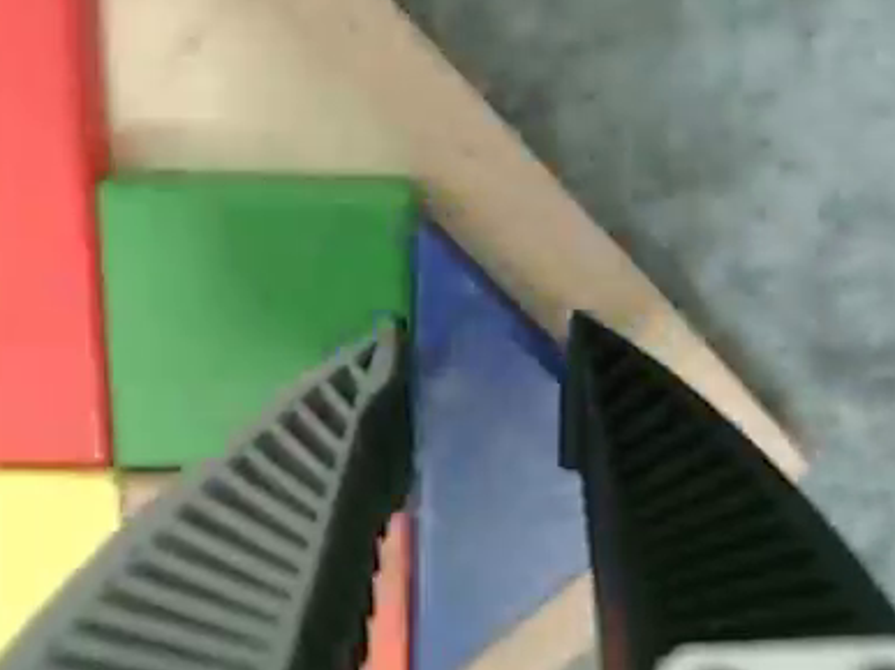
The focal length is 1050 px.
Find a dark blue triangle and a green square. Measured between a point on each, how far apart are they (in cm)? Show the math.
Dark blue triangle: at (498, 514), depth ≈ 13.7 cm
Green square: at (239, 276), depth ≈ 12.4 cm
Offset across the image ≈ 4.4 cm
Depth offset = 13.7 − 12.4 = 1.3 cm
Straight-line distance = √(offset across the image² + depth offset²) = √(4.4² + 1.3²) = 4.6 cm
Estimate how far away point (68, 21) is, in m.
0.112
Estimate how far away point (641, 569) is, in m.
0.090
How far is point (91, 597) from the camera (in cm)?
8.5
